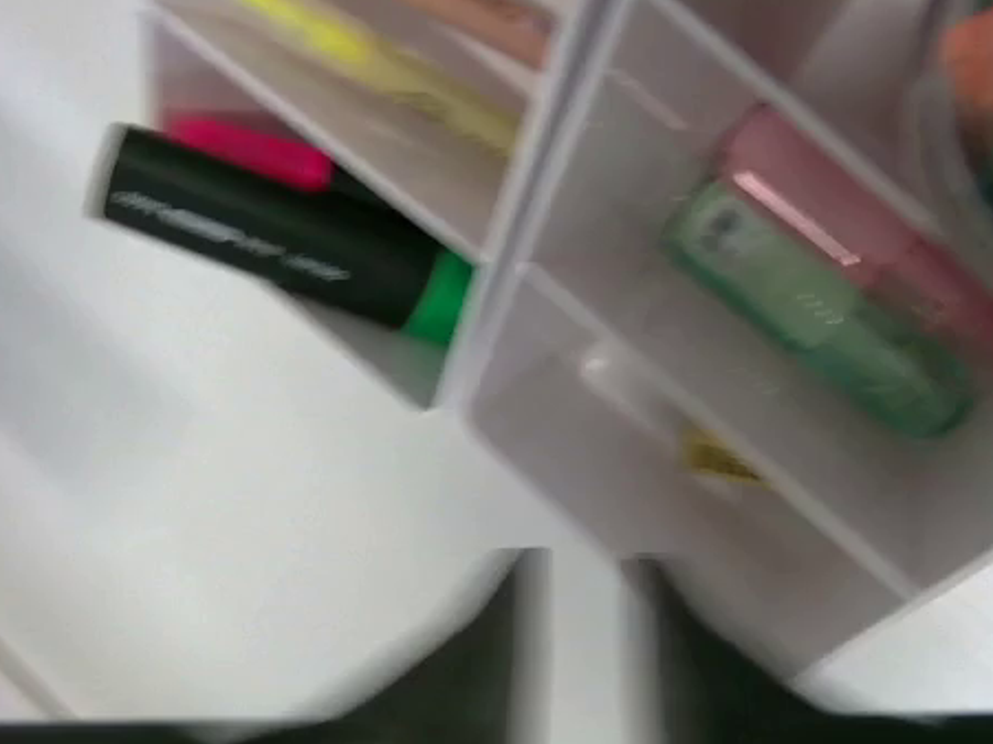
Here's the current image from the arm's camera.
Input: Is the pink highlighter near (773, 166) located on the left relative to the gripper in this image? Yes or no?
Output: No.
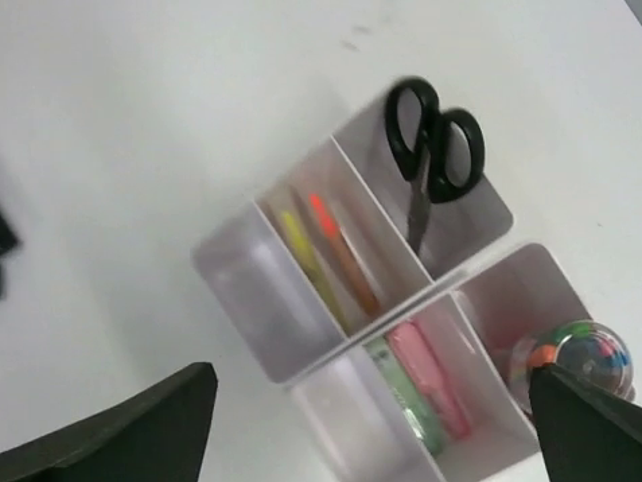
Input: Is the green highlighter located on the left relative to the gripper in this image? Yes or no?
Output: No.
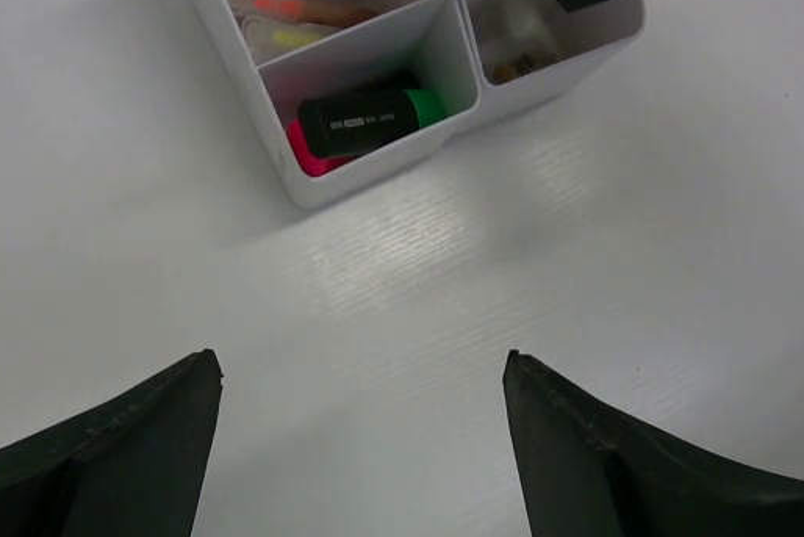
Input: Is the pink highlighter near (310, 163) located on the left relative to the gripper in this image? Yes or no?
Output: Yes.
